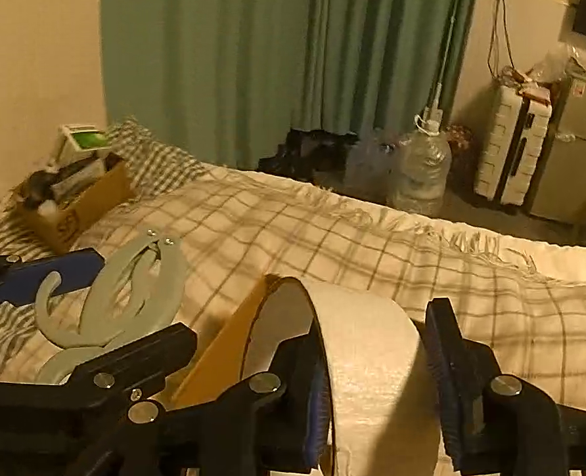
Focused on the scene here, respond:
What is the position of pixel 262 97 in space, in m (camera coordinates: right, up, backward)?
(-0.172, 0.692, -1.943)

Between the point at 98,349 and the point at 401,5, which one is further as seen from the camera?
the point at 401,5

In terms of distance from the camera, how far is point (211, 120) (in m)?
1.587

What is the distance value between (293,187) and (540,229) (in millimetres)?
1568

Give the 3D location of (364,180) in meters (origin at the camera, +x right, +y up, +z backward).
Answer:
(0.364, 0.291, -2.024)

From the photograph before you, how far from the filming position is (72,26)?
2.445 feet

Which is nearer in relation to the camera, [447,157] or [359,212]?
[359,212]

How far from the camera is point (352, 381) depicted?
3.48 inches

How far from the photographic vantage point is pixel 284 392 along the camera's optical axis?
80mm

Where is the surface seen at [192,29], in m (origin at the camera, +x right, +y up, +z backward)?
(-0.383, 0.702, -1.253)

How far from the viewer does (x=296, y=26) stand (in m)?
2.035

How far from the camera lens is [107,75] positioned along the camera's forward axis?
38.93 inches

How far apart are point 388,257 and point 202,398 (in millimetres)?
362

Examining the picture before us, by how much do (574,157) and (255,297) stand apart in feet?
6.219

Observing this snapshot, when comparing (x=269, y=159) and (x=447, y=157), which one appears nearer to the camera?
(x=447, y=157)

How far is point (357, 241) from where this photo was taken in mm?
639

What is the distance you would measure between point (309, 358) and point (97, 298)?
0.112m

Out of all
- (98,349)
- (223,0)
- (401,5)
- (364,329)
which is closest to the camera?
(364,329)

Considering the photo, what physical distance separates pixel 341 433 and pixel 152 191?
75.8cm

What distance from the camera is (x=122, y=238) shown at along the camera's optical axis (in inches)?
22.15

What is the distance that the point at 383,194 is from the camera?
1.962m

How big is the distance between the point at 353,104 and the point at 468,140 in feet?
2.596

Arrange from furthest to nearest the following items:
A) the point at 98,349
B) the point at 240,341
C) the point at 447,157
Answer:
the point at 447,157
the point at 240,341
the point at 98,349
